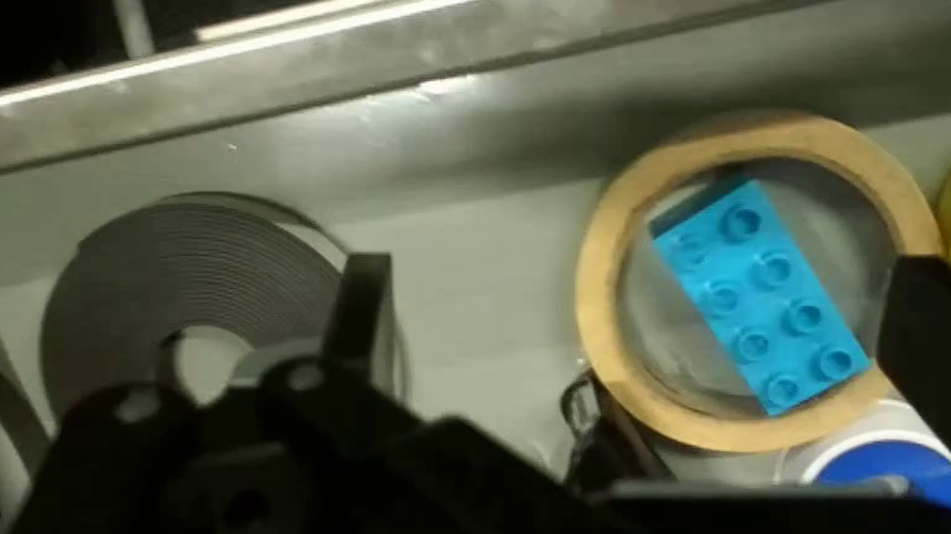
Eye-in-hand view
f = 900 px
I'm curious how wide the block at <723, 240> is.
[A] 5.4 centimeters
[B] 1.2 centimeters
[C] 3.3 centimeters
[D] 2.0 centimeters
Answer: [C]
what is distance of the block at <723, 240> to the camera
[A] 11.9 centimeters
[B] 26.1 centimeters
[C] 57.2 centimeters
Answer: [B]
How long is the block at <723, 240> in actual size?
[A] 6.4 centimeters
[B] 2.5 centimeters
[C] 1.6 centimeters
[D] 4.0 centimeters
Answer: [A]
